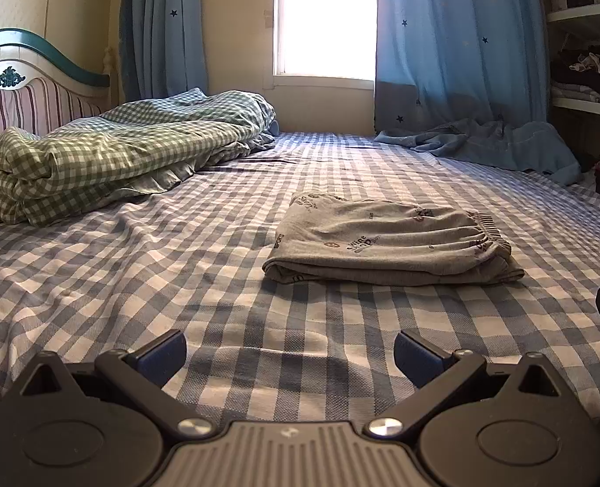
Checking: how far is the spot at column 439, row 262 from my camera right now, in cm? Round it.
29 cm
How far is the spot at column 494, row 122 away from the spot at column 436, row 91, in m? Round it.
0.33 m
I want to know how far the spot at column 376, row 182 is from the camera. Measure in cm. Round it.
68 cm
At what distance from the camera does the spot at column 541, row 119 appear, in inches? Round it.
46 in
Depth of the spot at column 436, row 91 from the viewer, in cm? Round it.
136 cm
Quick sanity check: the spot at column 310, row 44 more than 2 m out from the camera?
Nope
